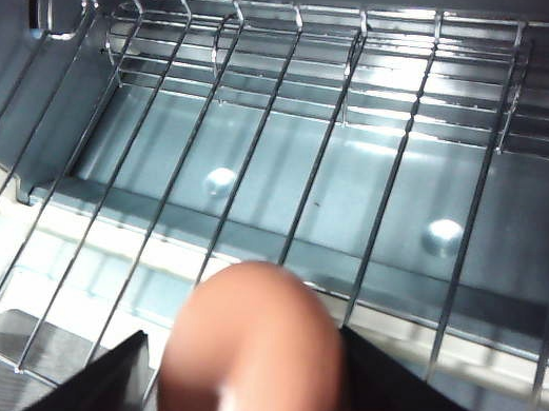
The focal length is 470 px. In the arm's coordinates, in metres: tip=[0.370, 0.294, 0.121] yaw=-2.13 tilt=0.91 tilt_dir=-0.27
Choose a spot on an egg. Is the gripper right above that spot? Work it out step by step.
Egg: pixel (252, 409)
Where the gripper would land: (245, 343)
Gap right in the image ~ 0.009 m
Gap up in the image ~ -0.018 m
Image right, in the arm's axes = (cos(yaw), sin(yaw)) = (cos(-2.13), sin(-2.13)) = (-0.531, -0.848)
Image up, in the arm's axes = (-sin(yaw), cos(yaw)) = (0.848, -0.531)
Move = gap right * image right + gap up * image up = 0.009 * (-0.531, -0.848) + (-0.018) * (0.848, -0.531) = (-0.020, 0.002) m
Goal = tip + move = (0.370, 0.294) + (-0.020, 0.002) = (0.350, 0.296) m
Length of the move = sqrt((-0.020)**2 + 0.002**2) = 0.02010 m
Lined up (within 0.02 m)? 0.02010 >= 0.02, so no
